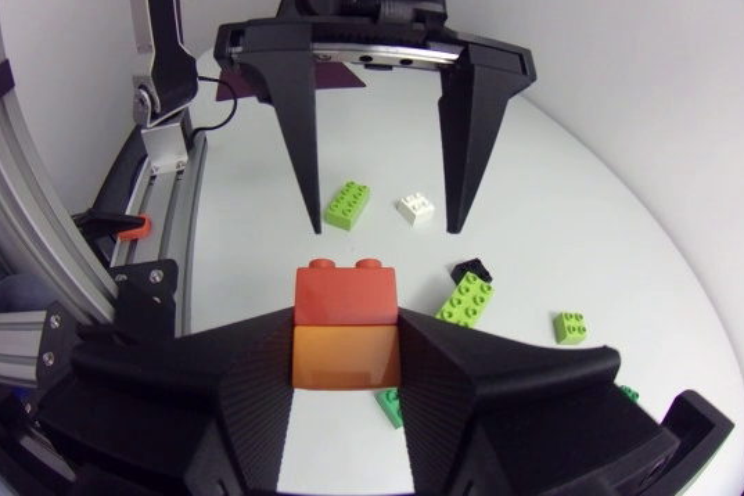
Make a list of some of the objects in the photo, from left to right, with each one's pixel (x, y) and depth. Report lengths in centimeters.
1. lime green toy brick: [349, 202], 36.2 cm
2. lime green toy brick: [388, 401], 21.3 cm
3. white toy brick: [417, 208], 36.4 cm
4. lime green toy brick: [471, 295], 25.2 cm
5. black toy brick: [474, 266], 31.2 cm
6. lime green toy brick: [570, 329], 25.9 cm

